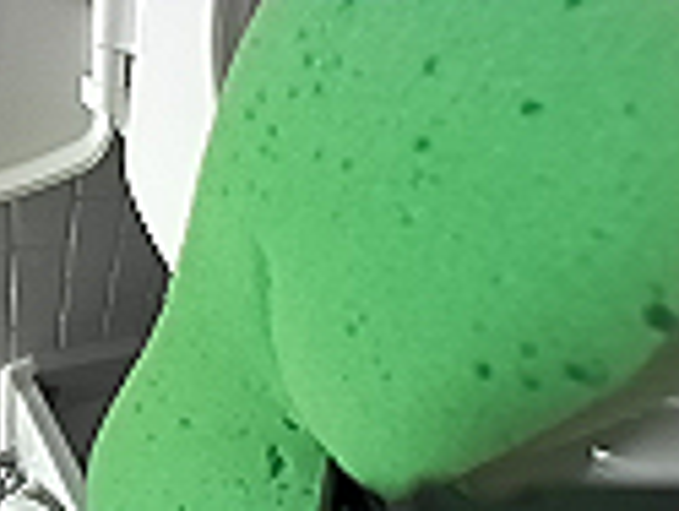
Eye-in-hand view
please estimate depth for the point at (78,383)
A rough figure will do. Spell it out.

eighty-four centimetres

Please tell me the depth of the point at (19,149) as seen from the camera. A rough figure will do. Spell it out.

twenty-eight centimetres

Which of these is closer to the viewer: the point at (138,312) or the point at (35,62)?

the point at (35,62)

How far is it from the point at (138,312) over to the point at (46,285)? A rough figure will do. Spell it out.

twenty-one centimetres

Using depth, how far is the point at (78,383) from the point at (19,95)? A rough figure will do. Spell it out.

seventy-three centimetres

